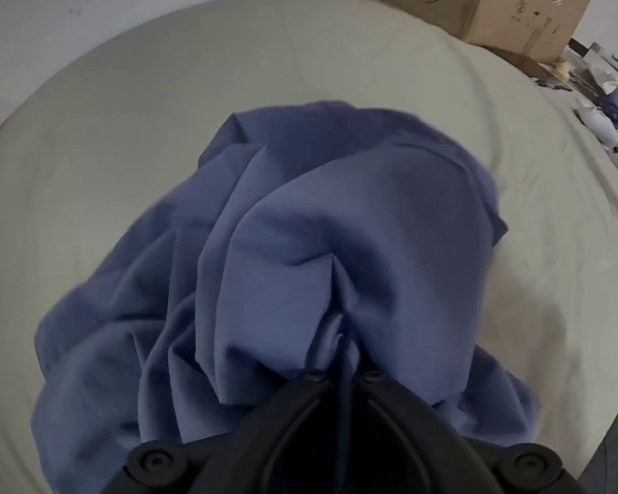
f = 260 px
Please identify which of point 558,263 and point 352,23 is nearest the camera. point 558,263
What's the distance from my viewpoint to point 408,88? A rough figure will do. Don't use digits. ten inches
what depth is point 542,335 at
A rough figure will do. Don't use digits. five inches
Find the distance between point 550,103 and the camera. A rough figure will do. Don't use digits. eleven inches
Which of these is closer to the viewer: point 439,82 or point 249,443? point 249,443
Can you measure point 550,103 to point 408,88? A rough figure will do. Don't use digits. thirteen inches
